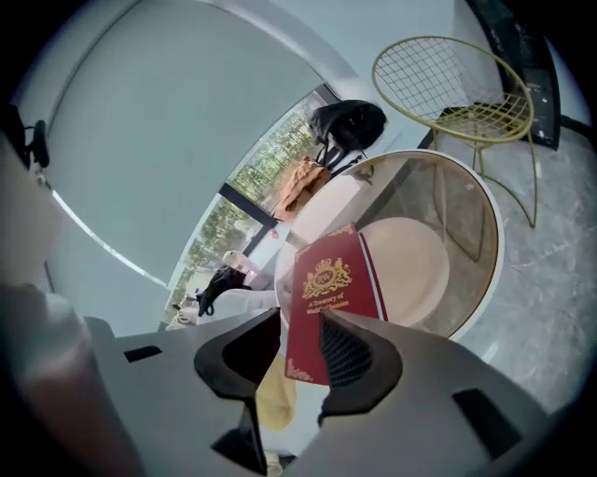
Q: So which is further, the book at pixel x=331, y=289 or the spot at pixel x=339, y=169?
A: The spot at pixel x=339, y=169.
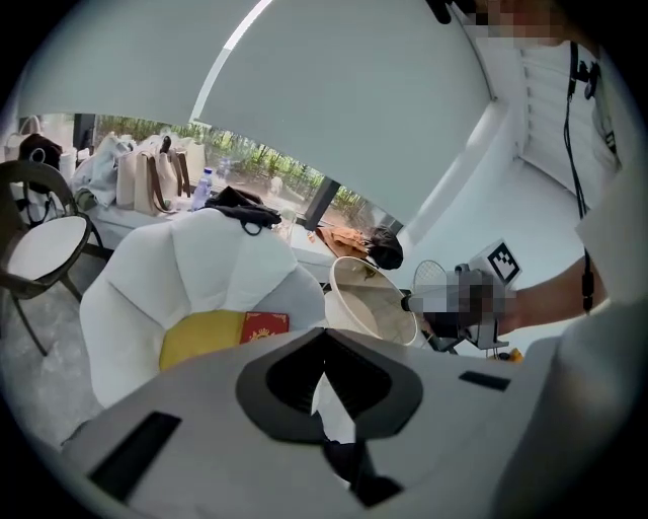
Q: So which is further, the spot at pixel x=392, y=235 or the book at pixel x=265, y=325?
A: The spot at pixel x=392, y=235.
